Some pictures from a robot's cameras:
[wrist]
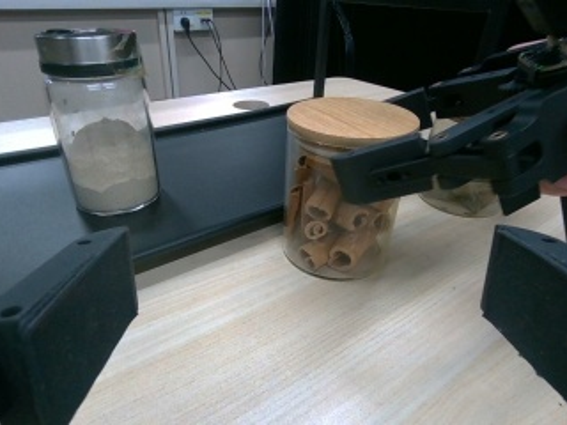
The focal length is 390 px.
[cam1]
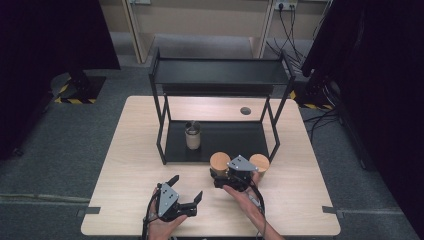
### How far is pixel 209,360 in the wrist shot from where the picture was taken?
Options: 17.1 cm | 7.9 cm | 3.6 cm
17.1 cm

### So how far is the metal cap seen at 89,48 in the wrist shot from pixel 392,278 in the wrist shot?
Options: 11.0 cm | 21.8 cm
21.8 cm

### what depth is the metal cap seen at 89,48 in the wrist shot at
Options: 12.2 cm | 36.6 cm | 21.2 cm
21.2 cm

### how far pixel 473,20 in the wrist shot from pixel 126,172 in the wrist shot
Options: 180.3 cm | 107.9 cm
107.9 cm

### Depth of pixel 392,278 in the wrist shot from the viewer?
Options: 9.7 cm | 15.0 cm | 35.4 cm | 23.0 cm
23.0 cm

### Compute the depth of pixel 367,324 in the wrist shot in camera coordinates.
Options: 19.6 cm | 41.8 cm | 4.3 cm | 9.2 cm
19.6 cm

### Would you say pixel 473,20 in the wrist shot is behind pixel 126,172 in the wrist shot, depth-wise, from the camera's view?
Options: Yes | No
Yes

